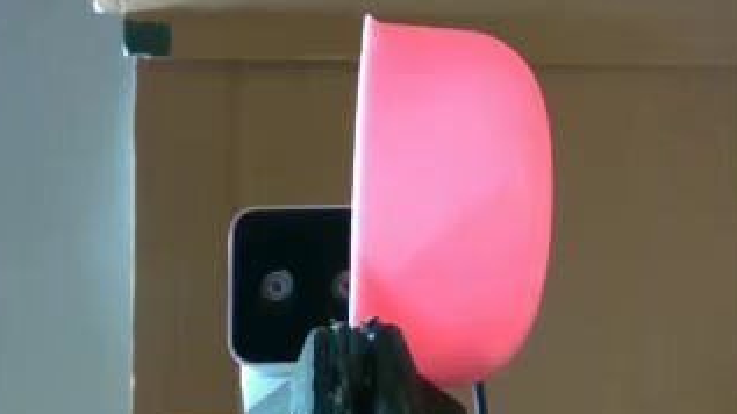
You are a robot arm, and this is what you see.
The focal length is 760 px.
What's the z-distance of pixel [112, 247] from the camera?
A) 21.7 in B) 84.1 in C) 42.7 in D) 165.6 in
B
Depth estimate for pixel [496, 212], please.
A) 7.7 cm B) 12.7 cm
B
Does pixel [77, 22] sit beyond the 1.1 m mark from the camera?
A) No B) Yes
B
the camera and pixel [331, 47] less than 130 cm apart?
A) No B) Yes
B
